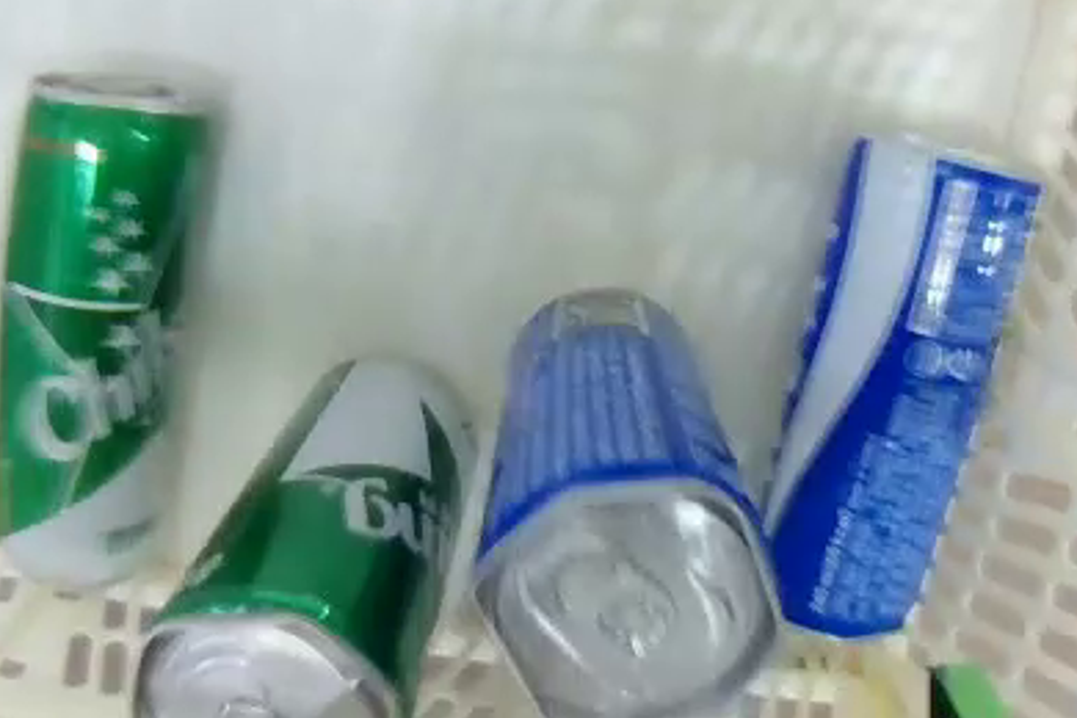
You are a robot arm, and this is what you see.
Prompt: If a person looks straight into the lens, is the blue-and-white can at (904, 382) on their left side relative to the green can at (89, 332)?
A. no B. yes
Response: B

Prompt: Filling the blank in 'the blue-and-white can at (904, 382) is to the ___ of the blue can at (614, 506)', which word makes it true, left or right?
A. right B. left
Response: A

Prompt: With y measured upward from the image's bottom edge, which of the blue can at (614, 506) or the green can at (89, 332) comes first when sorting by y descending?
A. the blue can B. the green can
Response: B

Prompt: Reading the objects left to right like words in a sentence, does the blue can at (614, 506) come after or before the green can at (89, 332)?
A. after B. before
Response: A

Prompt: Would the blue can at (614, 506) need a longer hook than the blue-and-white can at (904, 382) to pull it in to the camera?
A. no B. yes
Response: A

